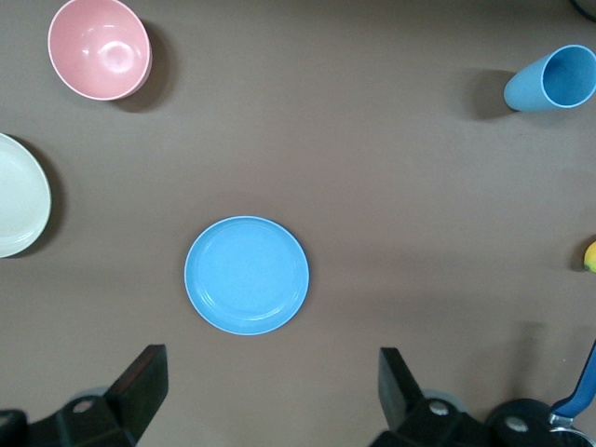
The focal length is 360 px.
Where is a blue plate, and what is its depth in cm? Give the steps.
Location: (247, 265)
Edges: (184, 275), (308, 275)
Size in the image = 308 - 184 = 124 px
Real size: about 20.0 cm
Distance = focal length * real size / size in the image = 360 * 20.0 / 124 = 58.1 cm
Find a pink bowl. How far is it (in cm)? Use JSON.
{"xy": [98, 41], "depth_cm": 51.6}
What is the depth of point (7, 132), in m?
0.550
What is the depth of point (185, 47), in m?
0.538
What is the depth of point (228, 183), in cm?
57.4
